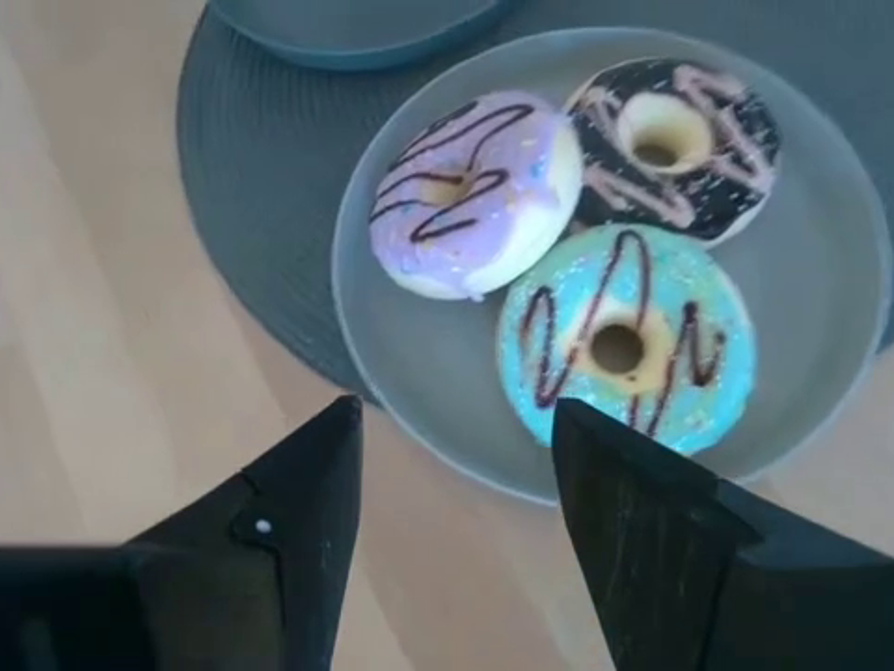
In this picture, the light grey plate at x=807, y=261 is left of the gripper or right?
(a) right
(b) left
a

To line the hand up with the chocolate donut at x=678, y=136, how far left or right, and how far up or down?
(a) right by 9 centimeters and down by 5 centimeters
(b) left by 9 centimeters and down by 5 centimeters
(c) right by 9 centimeters and up by 5 centimeters
(d) left by 9 centimeters and up by 5 centimeters
c

Would moving the gripper 7.4 centimeters in its pointing direction leave it still before the light grey plate at x=807, y=261?
(a) No
(b) Yes
b

Tool tip moves 6 centimeters along its heading. Still short of the chocolate donut at x=678, y=136 afterwards?
(a) No
(b) Yes
b

